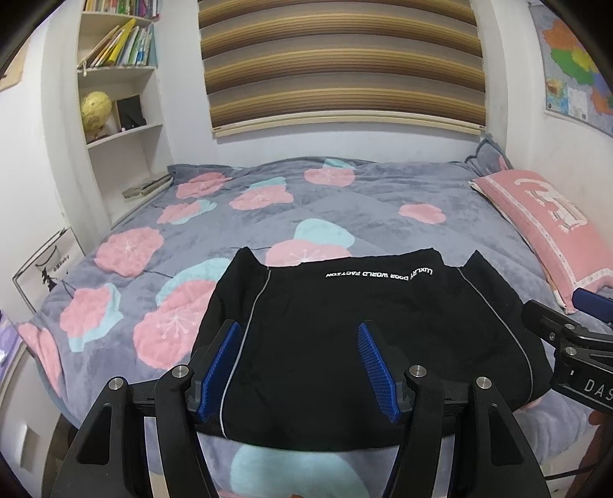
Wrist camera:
The spot at <320, 335> has a depth from the camera of 11 inches.
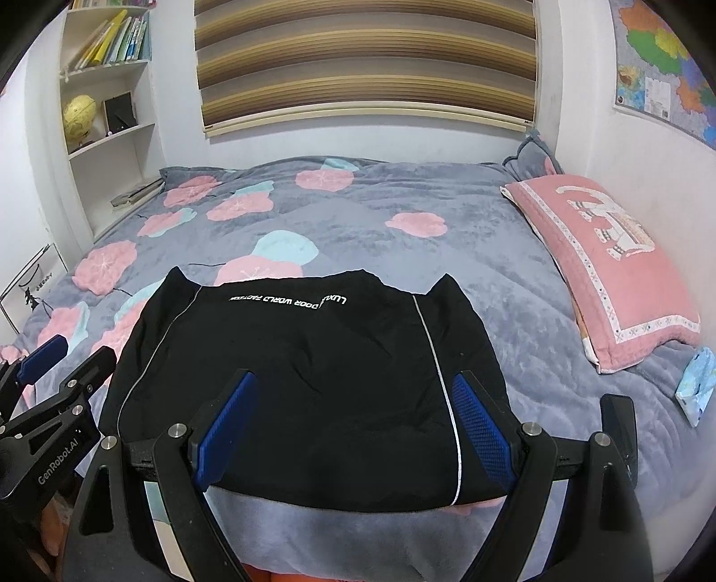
The spot at <199, 236> has a depth from the camera of 27 inches.
